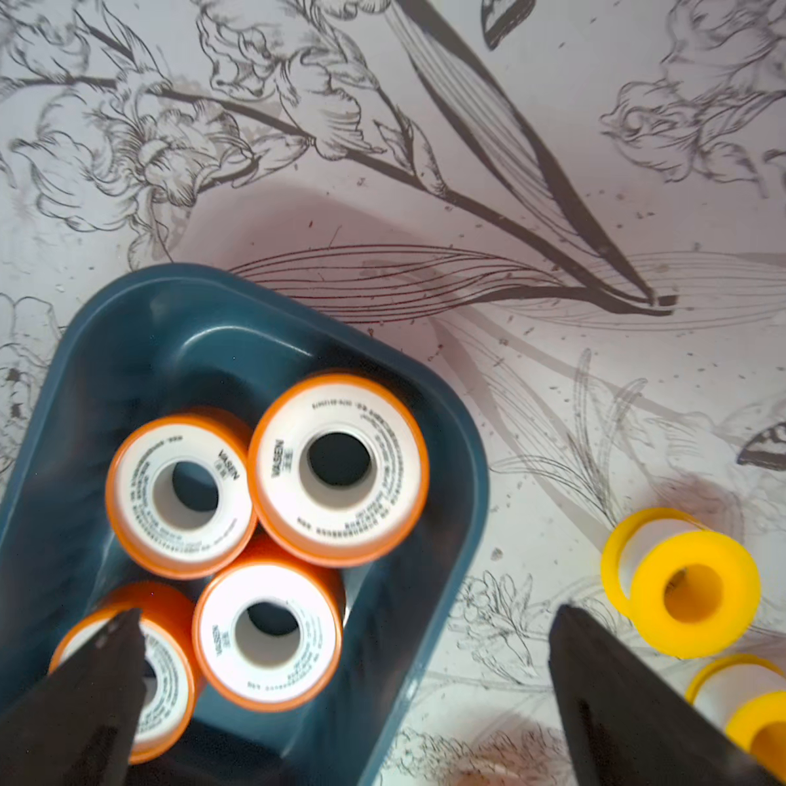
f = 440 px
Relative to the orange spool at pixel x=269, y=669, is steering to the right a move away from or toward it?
away from
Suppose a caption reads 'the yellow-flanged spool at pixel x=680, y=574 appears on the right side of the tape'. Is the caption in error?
no
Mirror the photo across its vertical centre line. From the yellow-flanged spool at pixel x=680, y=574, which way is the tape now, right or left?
right
